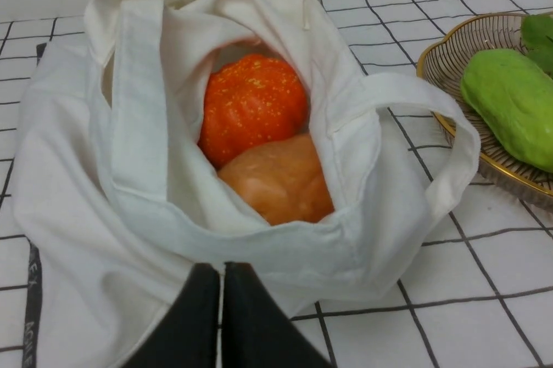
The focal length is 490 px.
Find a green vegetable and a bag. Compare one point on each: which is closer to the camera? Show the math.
Green vegetable: pixel (509, 91), depth ≈ 32.0 cm
Bag: pixel (129, 213), depth ≈ 21.5 cm
Depths: 21.5 < 32.0
Closer: bag
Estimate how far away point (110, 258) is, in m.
0.236
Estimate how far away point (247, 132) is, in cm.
29.4
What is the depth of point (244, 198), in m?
0.242
